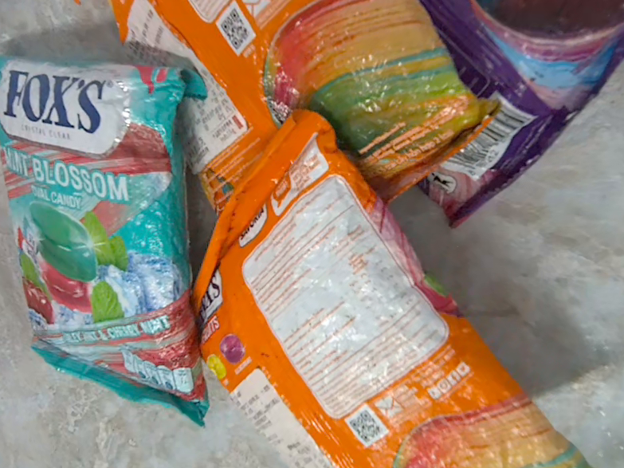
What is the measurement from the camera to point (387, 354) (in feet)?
0.561

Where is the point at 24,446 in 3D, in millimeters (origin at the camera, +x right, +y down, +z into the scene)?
(-180, 125, 353)

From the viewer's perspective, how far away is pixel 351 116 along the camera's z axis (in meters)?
0.164

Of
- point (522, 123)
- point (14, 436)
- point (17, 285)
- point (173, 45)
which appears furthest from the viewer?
point (14, 436)

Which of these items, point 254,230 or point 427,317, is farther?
point 254,230

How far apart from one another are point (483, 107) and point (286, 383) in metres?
0.116

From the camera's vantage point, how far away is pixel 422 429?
17.4cm

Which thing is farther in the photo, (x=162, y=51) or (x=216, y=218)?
(x=216, y=218)

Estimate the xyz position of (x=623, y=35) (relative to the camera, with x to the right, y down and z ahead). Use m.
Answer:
(0.079, -0.047, 0.130)

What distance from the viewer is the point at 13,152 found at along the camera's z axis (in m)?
0.253

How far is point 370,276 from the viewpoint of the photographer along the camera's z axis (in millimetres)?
168

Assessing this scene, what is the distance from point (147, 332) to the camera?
0.765ft

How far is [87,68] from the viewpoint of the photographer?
0.220 meters

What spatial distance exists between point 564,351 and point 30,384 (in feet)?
0.981

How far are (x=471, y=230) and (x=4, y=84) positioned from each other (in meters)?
0.216

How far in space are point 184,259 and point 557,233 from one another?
14.6cm

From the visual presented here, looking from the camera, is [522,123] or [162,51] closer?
[522,123]

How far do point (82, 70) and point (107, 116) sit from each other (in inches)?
1.12

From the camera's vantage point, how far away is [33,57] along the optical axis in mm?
246

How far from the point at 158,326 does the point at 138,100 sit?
8.7cm

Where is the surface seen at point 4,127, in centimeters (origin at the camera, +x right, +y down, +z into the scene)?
(-14.1, -4.7, 25.2)

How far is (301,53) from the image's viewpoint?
0.524 ft

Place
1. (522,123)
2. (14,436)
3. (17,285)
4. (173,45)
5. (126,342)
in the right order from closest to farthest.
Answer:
(522,123) < (173,45) < (126,342) < (17,285) < (14,436)
